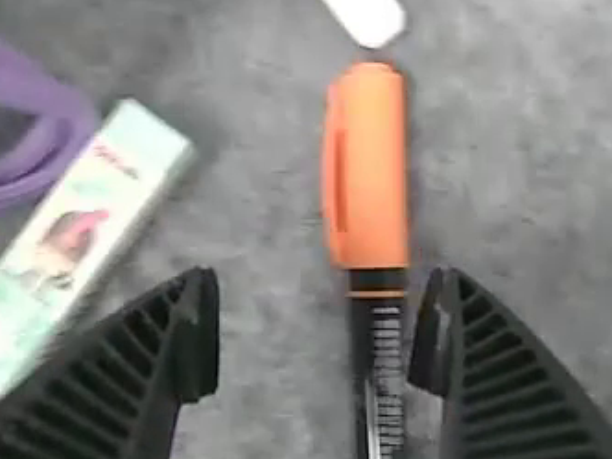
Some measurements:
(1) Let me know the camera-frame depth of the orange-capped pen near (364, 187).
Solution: 16.6 cm
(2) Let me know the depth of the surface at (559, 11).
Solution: 17.7 cm
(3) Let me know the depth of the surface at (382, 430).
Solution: 16.7 cm
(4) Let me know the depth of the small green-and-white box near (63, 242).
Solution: 16.0 cm
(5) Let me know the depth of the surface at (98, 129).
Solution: 17.6 cm
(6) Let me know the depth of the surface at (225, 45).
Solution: 17.8 cm
